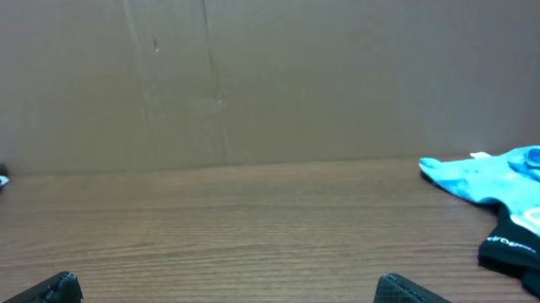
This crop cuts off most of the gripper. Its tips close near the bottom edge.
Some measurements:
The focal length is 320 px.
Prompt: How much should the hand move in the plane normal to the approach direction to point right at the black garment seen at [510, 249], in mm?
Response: Shift 287 mm to the right and 132 mm down.

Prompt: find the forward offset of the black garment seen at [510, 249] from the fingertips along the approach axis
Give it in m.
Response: Roughly 0.189 m ahead of the tips.

